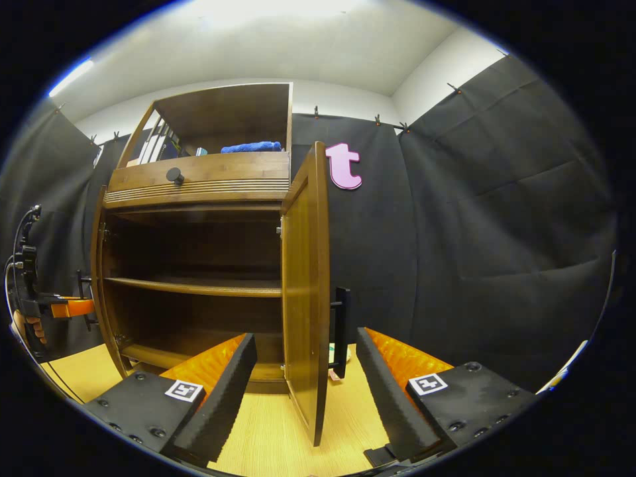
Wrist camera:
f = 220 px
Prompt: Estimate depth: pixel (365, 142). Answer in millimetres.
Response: 1156 mm, roughly.

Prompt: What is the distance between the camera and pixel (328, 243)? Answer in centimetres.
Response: Depth: 21.3 cm.

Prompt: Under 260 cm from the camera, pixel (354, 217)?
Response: Yes

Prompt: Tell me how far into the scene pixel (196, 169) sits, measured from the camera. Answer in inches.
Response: The camera is 18.5 in from pixel (196, 169).

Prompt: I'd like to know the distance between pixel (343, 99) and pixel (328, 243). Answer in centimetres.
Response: 260.7 cm

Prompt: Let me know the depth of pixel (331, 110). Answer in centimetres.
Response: About 193.6 cm from the camera.

